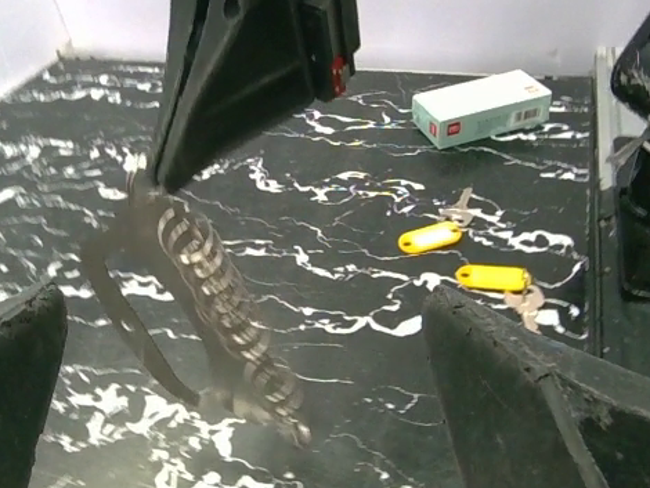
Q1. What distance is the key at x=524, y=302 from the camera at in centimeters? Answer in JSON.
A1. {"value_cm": 39.9}

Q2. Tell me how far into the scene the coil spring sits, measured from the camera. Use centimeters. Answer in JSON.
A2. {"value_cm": 26.2}

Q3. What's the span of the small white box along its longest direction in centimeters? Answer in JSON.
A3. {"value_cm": 12.2}

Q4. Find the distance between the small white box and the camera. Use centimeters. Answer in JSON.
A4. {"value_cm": 54.6}

